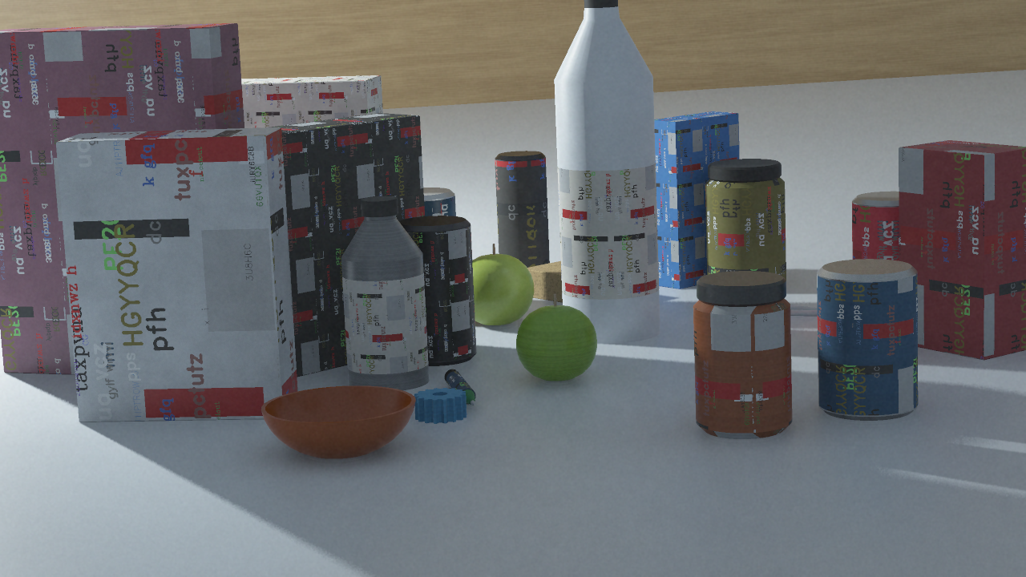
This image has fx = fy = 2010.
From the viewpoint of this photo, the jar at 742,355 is 144 centimeters away.
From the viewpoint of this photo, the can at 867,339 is 148 centimeters away.
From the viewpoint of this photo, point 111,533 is 129 centimeters away.
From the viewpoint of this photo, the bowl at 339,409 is 151 centimeters away.
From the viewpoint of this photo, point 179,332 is 156 centimeters away.
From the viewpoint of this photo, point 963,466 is 136 centimeters away.
